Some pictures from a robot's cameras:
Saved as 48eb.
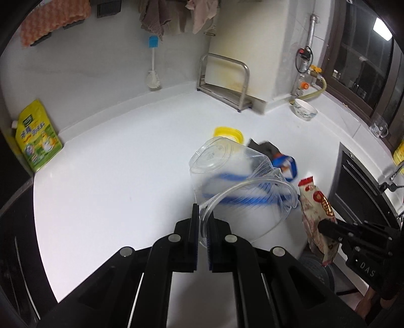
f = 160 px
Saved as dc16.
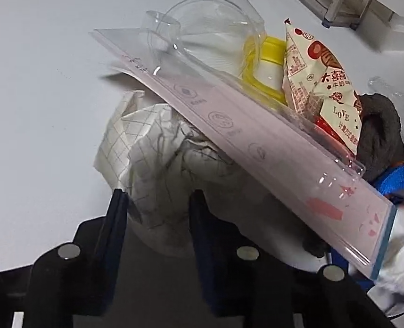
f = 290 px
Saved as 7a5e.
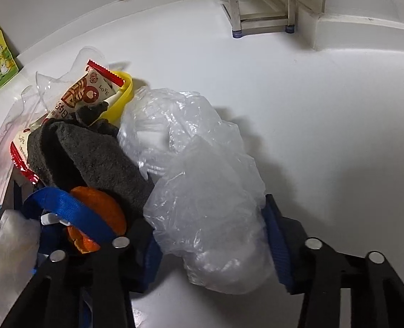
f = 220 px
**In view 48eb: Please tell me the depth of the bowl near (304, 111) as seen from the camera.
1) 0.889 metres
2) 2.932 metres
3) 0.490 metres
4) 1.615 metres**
3

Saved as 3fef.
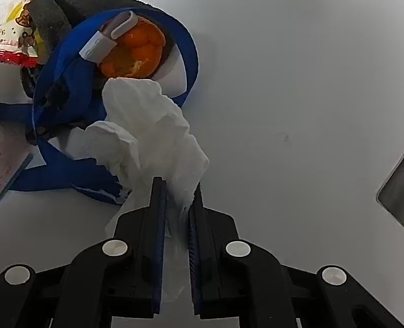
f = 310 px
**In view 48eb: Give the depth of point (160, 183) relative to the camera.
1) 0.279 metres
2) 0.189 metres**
1

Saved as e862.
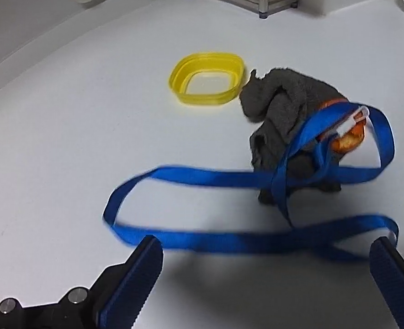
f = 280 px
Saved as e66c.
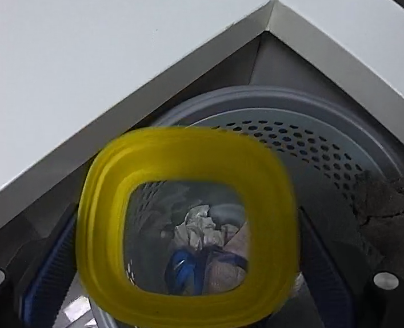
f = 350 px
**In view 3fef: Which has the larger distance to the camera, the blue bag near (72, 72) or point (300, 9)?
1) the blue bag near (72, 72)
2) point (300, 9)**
2

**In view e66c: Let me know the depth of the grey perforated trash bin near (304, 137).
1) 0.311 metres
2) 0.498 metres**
1

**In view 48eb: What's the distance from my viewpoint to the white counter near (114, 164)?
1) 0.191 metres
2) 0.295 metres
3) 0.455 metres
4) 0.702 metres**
2

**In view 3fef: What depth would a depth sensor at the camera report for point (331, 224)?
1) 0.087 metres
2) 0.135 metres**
2

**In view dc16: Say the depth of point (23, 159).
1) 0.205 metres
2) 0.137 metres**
2

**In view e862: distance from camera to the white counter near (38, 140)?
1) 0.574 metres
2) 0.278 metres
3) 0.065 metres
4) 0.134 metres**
2

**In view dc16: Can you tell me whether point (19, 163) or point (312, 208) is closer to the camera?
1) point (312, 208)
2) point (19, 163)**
1

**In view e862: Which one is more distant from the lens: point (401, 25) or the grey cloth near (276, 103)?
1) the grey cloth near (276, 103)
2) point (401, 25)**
2

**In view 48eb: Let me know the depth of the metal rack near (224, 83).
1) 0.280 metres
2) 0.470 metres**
2

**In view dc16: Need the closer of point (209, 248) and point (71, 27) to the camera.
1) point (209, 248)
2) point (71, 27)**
1

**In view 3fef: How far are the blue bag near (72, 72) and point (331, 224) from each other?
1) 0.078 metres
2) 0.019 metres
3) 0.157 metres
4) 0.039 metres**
3

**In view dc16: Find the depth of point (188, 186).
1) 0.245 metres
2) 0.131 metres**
2

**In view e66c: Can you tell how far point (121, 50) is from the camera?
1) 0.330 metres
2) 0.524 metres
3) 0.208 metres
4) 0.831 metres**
3

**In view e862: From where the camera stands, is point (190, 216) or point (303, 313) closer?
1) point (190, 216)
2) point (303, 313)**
2

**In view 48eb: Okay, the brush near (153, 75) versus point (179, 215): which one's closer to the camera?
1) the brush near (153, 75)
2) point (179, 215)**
2

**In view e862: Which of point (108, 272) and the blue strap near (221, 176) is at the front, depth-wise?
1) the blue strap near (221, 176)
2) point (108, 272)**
2

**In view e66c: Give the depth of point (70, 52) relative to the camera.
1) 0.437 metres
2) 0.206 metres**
2

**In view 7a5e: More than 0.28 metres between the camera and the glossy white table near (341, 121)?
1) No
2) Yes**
1

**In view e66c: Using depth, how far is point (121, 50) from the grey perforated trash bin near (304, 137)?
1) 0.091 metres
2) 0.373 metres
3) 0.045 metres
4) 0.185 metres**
4

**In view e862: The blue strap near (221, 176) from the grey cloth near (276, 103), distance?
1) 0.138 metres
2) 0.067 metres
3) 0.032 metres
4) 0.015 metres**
2

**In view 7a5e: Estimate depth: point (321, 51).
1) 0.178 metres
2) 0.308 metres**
1

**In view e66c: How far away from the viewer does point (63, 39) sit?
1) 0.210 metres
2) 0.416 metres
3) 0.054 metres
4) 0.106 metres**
1

